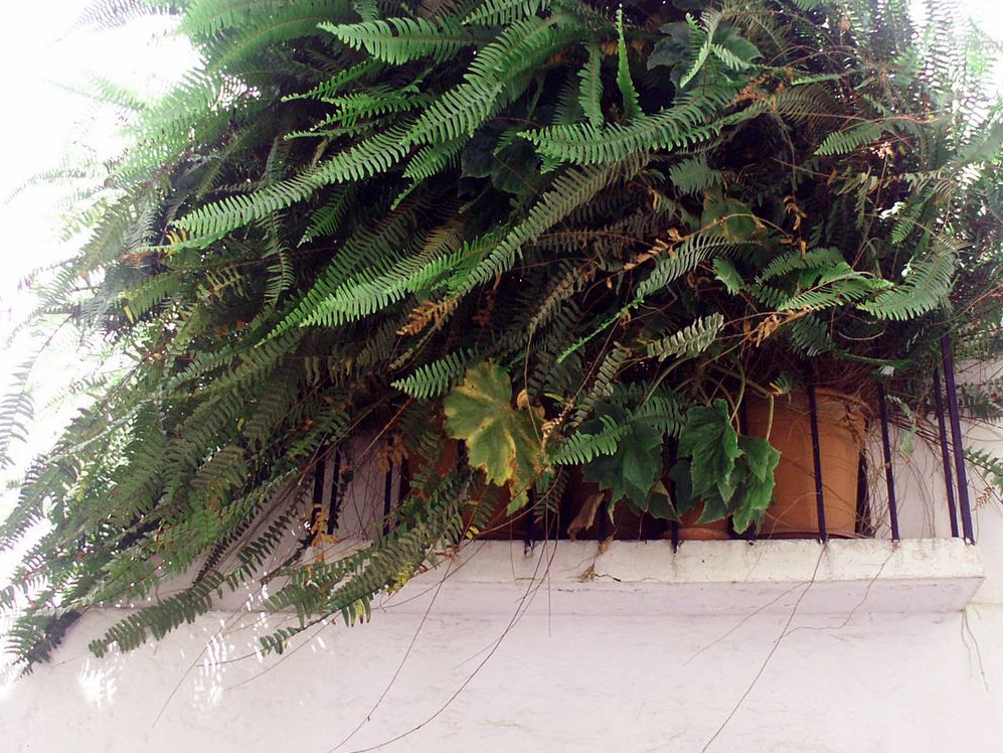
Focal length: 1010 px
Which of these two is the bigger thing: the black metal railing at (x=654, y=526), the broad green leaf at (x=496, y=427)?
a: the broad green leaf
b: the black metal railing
b
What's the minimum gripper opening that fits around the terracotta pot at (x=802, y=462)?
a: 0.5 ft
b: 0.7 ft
b
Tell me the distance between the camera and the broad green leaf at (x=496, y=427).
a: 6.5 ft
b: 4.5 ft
b
